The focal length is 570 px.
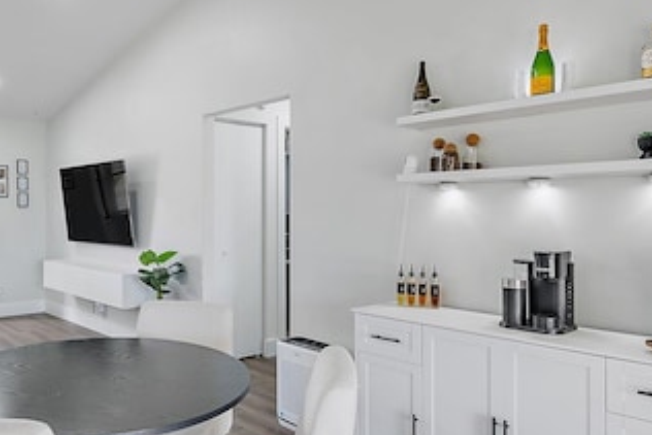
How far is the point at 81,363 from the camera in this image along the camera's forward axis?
2010 mm

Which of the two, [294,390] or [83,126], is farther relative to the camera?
[83,126]

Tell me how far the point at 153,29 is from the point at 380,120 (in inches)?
106

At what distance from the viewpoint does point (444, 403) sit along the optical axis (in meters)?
2.74

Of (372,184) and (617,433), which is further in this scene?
(372,184)

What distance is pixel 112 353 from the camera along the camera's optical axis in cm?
217

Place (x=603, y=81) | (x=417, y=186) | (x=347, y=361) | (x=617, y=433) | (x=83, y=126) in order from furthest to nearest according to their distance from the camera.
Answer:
1. (x=83, y=126)
2. (x=417, y=186)
3. (x=603, y=81)
4. (x=617, y=433)
5. (x=347, y=361)

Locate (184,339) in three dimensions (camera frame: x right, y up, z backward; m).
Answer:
(-0.67, -0.57, -2.60)

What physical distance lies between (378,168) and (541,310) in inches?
48.2

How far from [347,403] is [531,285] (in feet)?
4.70

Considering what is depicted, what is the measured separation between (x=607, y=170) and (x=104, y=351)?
7.10 ft

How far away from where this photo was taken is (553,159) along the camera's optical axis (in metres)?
2.93

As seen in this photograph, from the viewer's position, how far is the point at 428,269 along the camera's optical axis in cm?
335

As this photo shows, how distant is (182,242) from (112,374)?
3.08m

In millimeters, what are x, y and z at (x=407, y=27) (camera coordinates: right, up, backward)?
(418, 1072, -3413)

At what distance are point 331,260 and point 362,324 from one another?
792 millimetres

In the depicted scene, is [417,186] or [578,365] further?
[417,186]

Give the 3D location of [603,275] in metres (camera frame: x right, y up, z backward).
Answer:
(1.15, -0.25, -2.83)

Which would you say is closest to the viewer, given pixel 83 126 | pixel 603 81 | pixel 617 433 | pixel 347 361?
pixel 347 361

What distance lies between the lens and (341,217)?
371 cm

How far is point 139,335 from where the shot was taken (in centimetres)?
265

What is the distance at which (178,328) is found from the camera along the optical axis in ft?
8.60

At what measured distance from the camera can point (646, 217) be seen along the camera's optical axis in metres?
2.73
